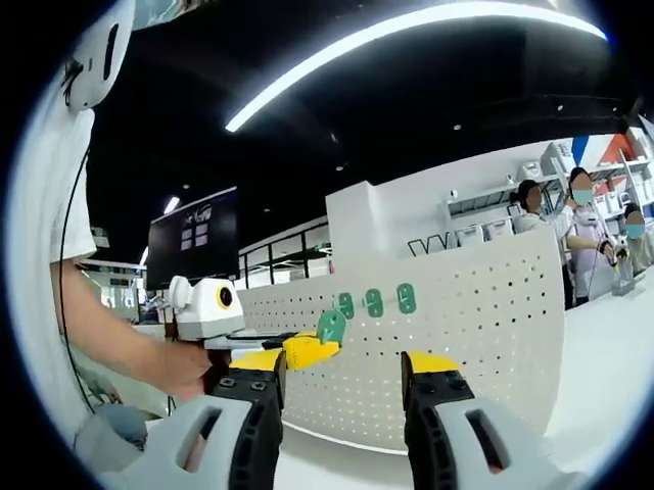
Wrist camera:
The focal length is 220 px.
Q: How far do you reckon point (448, 215) is from the pegboard at pixel (461, 328)?
A: 7 ft
B: 3 ft
A: A: 7 ft
Q: The pegboard at pixel (461, 328) or point (224, 87), which one's closer?
A: the pegboard at pixel (461, 328)
B: point (224, 87)
A: A: the pegboard at pixel (461, 328)
Q: Depth of point (492, 186) from the viewer?
A: 7 ft
B: 2 ft
C: 3 ft
D: 16 ft
A: A: 7 ft
Q: Work out which of point (442, 315) and point (448, 215) is closer to the camera.
A: point (448, 215)
B: point (442, 315)
A: B: point (442, 315)
Q: how far apart point (309, 128) and point (492, 186)
A: 8 ft
B: 14 ft
C: 4 ft
A: A: 8 ft
Q: Which is at less depth: point (417, 199) or point (309, 128)?
A: point (417, 199)
B: point (309, 128)
A: B: point (309, 128)
